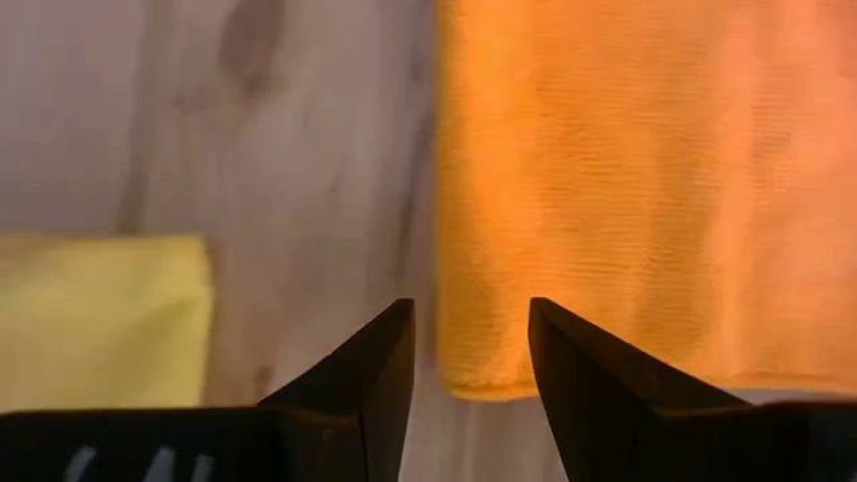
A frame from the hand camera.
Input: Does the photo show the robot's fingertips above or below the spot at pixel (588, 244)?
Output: below
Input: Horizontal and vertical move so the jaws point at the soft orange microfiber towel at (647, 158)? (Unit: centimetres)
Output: right: 5.2 cm, up: 3.4 cm
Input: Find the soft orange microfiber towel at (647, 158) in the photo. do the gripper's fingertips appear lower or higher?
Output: lower
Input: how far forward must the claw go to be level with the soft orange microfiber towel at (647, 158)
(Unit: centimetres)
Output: ~3.4 cm
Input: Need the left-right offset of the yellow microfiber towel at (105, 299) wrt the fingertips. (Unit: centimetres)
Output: left: 10.8 cm
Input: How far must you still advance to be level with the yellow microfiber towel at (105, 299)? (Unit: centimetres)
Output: ~1.6 cm
